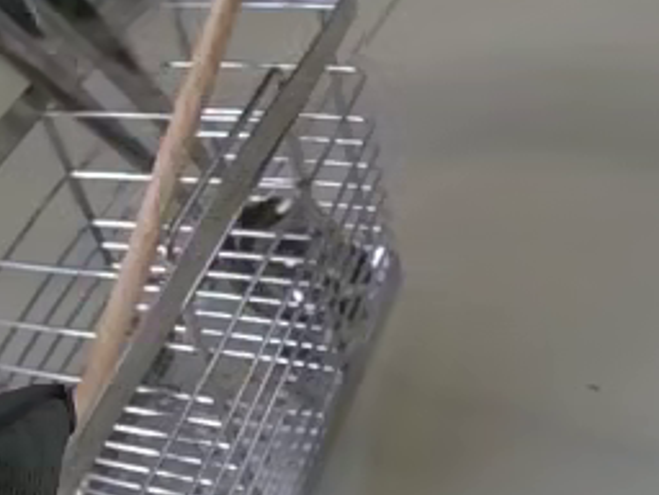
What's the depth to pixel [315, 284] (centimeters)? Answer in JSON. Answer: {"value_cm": 34.9}
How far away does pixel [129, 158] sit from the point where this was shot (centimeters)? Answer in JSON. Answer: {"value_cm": 30.7}
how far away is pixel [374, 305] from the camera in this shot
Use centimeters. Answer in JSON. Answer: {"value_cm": 39.1}
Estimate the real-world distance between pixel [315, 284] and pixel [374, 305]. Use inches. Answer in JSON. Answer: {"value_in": 1.9}
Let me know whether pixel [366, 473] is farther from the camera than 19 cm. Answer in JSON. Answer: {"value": true}
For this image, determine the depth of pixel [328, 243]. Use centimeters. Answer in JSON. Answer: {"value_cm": 34.9}
